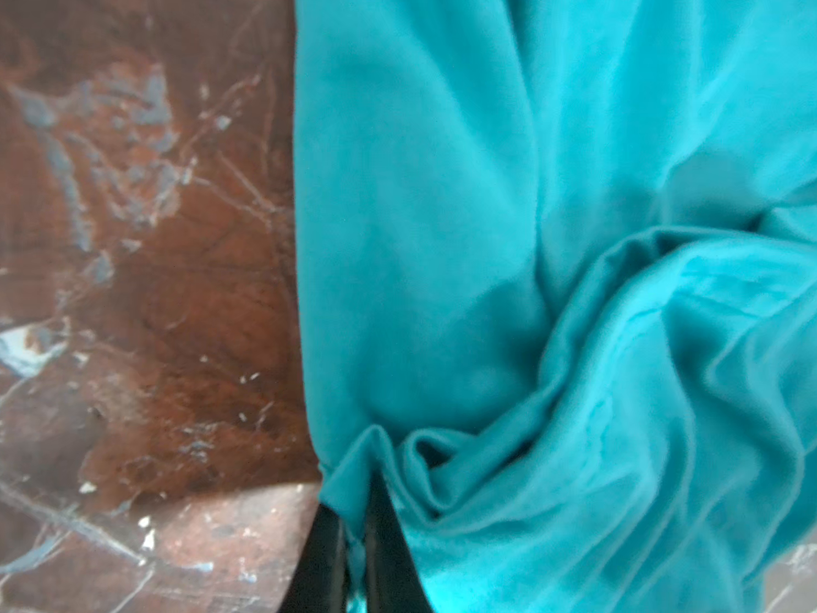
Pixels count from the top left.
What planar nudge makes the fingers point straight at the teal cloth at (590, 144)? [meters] right: 0.056m, then up: 0.077m
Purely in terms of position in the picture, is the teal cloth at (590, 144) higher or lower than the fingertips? higher
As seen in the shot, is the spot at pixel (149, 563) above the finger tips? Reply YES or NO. NO
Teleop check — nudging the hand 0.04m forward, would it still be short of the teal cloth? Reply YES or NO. NO
